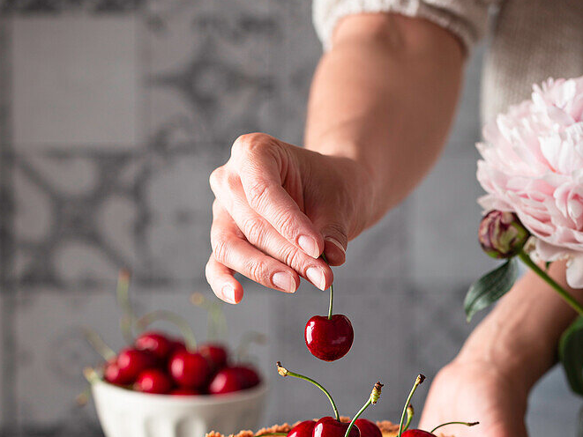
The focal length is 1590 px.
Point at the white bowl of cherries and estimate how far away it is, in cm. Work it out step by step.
Location: (169, 395)
Endpoints: (95, 402), (266, 385)
Apparent span = √((266 − 95)² + (402 − 385)²) = 172 px
Real span ≈ 13.5 cm
Depth = focal length × real span ÷ apparent span = 1590 × 13.5 ÷ 172 = 124.8 cm
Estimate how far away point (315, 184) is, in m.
0.897
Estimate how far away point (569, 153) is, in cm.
81.9
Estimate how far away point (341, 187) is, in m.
0.924
